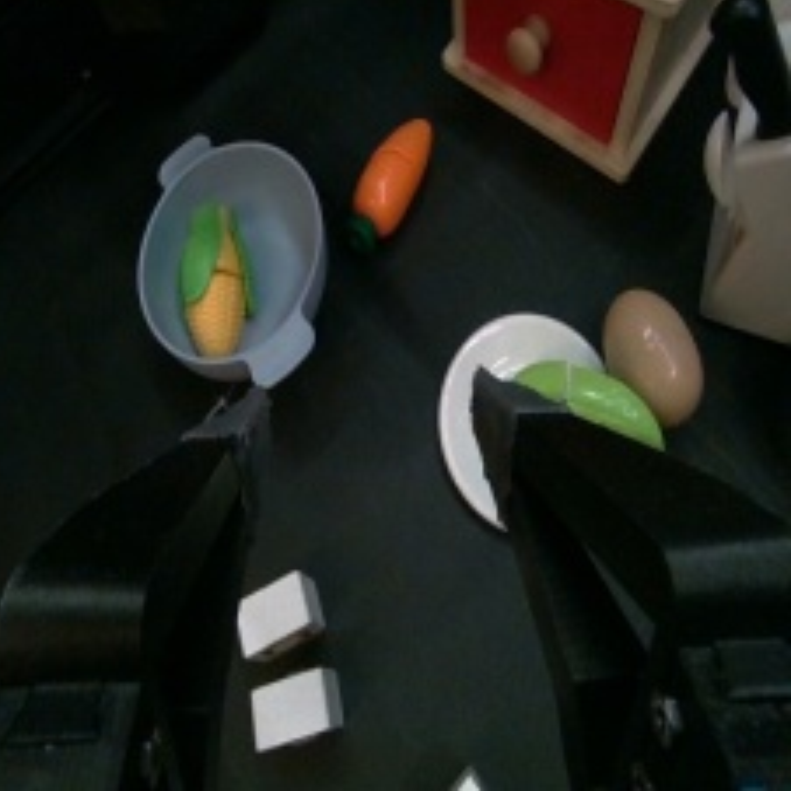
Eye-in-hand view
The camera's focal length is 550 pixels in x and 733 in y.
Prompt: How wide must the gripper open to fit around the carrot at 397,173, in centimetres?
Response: 4.2 centimetres.

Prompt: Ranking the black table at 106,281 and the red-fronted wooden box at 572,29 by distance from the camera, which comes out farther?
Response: The black table.

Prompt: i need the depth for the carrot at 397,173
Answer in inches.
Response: 16.8 inches.

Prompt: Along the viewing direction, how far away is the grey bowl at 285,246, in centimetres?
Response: 43.6 centimetres.

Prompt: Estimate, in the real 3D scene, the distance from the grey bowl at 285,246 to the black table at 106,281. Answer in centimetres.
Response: 17.0 centimetres.

